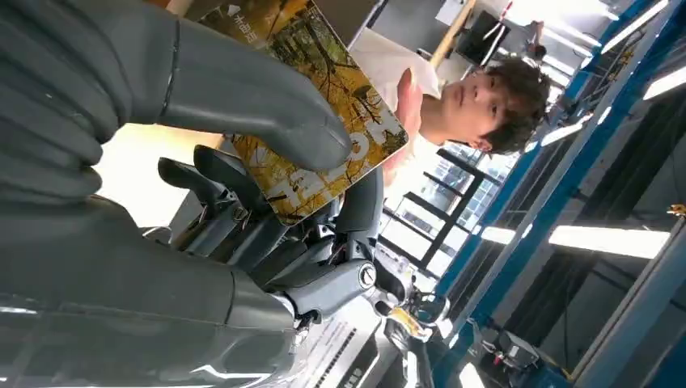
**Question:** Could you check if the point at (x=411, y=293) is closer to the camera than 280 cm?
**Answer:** Yes.

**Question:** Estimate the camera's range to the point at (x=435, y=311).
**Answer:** 209.1 cm.

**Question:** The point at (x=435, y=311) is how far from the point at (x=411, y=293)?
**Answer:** 17.6 cm.

